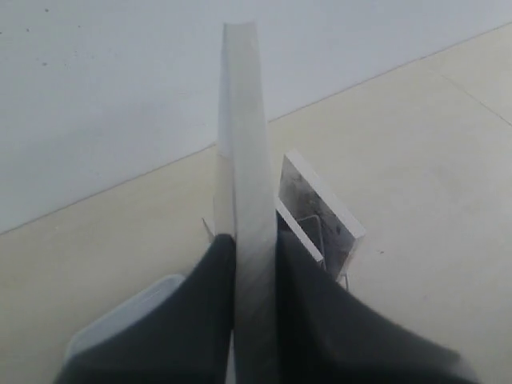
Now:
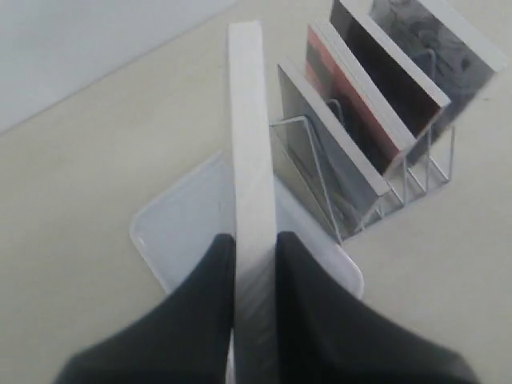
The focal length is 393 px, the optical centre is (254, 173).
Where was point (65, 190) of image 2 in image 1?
[10, 307]
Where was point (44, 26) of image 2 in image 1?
[28, 167]
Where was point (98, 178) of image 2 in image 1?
[43, 298]
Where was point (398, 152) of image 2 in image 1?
hidden
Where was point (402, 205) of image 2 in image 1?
hidden
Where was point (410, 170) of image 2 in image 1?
hidden
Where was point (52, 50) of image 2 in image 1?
[30, 184]
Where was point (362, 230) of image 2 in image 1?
hidden
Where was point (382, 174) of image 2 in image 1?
hidden
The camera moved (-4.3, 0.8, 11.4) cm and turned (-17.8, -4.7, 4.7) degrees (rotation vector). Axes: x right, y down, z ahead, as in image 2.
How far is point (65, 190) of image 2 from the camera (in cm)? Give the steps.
Match in image 1: (10, 307)
Lens distortion: small
Without the rotation = (10, 307) rotated by (17.8, 4.7, -4.7) degrees = (71, 193)
Parallax in x = 71 − 65 = 6 px, too small to triangulate
Depth ≈ 56.4 cm
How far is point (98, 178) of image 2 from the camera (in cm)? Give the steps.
Match in image 1: (43, 298)
Lens distortion: small
Without the rotation = (43, 298) rotated by (17.8, 4.7, -4.7) degrees = (98, 184)
Parallax in y = 184 − 178 = 6 px, too small to triangulate
Depth ≈ 56.5 cm
